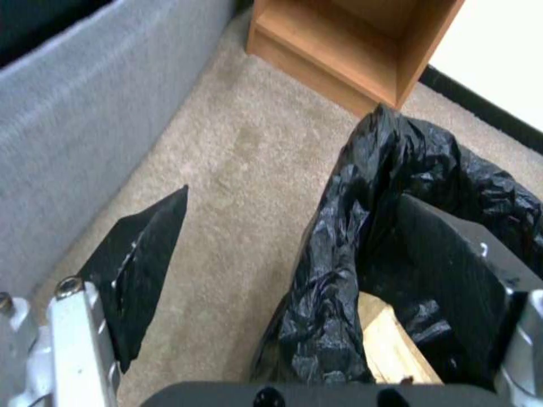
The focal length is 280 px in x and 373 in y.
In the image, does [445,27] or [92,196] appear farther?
[445,27]

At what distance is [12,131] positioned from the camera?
0.234 m

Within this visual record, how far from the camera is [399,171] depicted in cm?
22.9

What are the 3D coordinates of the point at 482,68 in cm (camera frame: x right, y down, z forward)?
(64.4, -30.6, 84.0)

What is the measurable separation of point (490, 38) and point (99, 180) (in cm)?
101.5

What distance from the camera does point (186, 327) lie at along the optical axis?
1.201 ft

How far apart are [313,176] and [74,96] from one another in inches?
16.18

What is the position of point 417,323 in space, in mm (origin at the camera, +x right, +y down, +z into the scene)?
(163, 102, 307)

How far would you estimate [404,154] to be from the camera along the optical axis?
22.5cm

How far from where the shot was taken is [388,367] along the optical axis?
0.912 ft

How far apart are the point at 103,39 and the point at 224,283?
0.277 m

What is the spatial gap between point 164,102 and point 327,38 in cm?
46.1

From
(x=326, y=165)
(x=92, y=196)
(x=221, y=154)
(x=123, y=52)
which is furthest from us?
(x=326, y=165)

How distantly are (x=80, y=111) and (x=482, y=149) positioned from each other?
1.000m

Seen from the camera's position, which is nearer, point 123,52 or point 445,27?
point 123,52

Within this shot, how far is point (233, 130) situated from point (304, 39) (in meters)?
0.277

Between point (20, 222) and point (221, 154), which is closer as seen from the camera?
point (20, 222)

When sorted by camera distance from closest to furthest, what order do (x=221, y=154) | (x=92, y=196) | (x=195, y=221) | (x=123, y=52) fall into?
(x=123, y=52) < (x=92, y=196) < (x=195, y=221) < (x=221, y=154)

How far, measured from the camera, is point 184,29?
1.487 ft

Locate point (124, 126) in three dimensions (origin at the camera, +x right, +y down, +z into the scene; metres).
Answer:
(-0.202, -0.078, 0.376)

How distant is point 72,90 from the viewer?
0.900 ft

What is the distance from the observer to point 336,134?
65.7 cm

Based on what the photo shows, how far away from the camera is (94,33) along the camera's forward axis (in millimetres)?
309
